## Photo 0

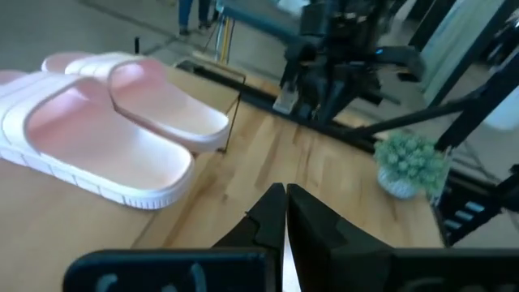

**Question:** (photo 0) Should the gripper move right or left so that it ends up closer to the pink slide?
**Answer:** left

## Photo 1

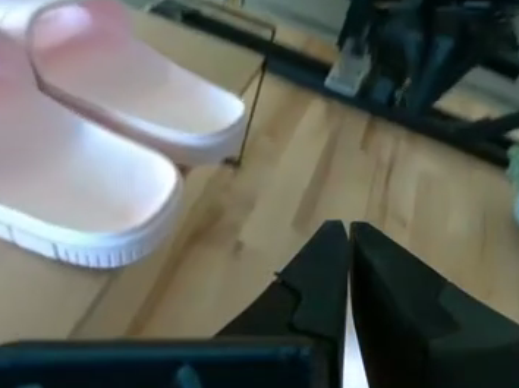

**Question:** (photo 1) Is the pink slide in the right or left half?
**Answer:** left

